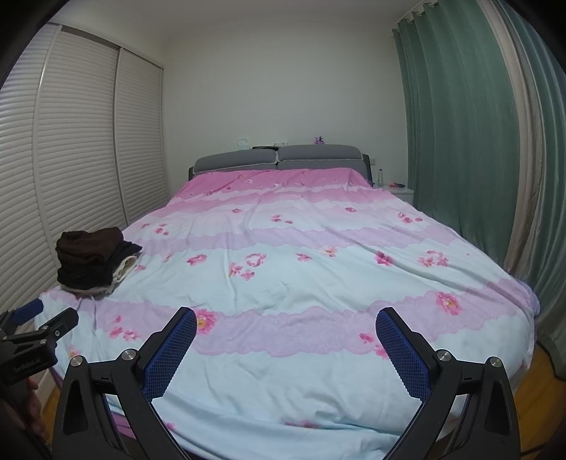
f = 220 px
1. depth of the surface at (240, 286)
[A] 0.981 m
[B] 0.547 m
[B] 0.547 m
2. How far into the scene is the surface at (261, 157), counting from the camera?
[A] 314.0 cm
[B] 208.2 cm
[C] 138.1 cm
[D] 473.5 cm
[B] 208.2 cm
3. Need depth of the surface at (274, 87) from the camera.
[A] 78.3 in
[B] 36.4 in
[A] 78.3 in
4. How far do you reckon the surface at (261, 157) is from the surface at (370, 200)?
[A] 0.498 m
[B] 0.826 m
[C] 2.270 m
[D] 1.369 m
[D] 1.369 m
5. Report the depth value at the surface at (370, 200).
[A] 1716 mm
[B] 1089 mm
[B] 1089 mm
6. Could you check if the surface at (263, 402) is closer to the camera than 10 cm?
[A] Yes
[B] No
[B] No
